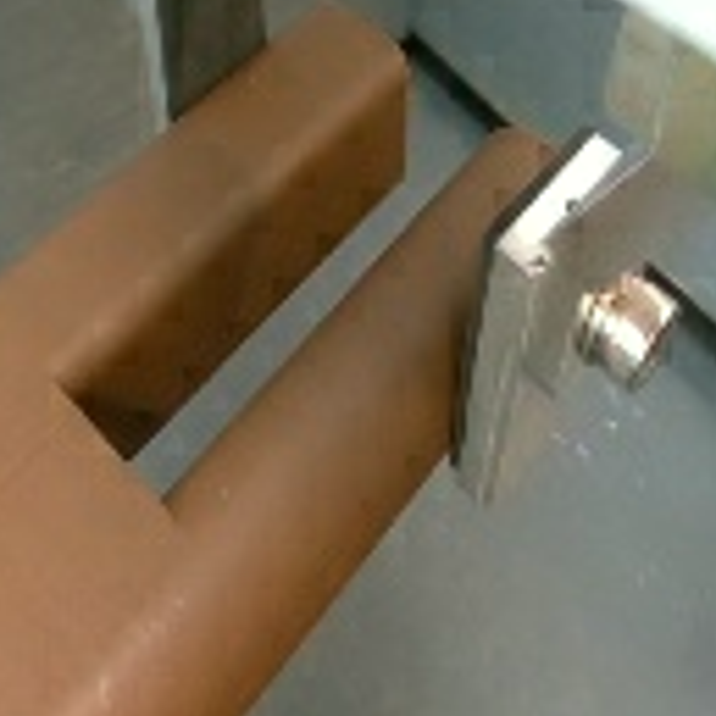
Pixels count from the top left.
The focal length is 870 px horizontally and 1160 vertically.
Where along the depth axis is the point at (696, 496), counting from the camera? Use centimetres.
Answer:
Approximately 25.4 cm
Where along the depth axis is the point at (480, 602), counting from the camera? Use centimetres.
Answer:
Approximately 22.8 cm
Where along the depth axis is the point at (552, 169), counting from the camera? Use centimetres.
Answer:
Approximately 11.8 cm
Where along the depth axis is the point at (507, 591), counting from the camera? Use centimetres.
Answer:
Approximately 23.1 cm
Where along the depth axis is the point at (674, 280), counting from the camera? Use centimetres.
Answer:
Approximately 28.1 cm
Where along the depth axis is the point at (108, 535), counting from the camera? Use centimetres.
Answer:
Approximately 10.8 cm
